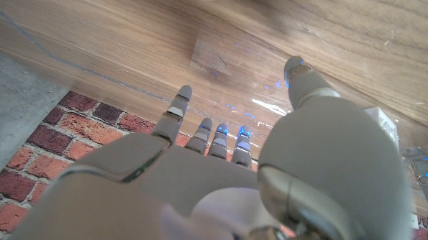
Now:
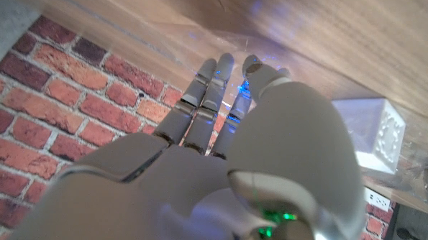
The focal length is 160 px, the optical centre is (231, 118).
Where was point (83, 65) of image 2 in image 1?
[101, 126]
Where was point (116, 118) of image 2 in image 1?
hidden
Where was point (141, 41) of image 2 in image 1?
[158, 97]
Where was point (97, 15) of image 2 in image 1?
[124, 83]
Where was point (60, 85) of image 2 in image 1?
[79, 146]
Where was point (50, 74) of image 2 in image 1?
[72, 138]
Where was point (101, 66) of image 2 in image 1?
[117, 124]
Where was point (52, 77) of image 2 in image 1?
[73, 140]
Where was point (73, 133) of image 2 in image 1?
hidden
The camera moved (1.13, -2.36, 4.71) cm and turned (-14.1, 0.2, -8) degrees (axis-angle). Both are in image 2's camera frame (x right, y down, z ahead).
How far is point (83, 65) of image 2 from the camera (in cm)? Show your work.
Same point in image 1: (101, 126)
Lens distortion: small, but non-square pixels can throw off triangulation
Depth ~ 50.8 cm
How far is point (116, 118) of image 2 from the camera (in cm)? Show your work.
Same point in image 1: hidden, so can't triangulate
Depth ~ 52.1 cm
